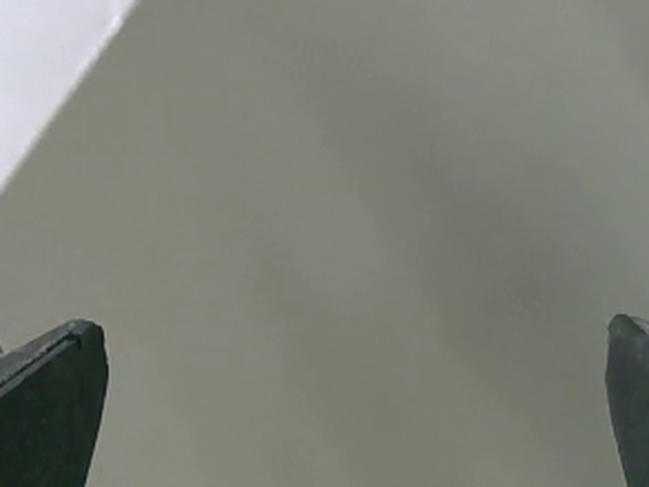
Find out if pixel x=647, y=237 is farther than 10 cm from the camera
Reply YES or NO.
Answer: YES
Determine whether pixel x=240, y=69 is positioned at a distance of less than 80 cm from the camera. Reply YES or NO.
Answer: YES
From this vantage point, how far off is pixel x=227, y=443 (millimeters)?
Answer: 370 mm
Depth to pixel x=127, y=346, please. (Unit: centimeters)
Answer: 41 cm
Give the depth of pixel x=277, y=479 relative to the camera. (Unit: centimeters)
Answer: 35 cm
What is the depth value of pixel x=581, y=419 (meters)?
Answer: 0.27 m
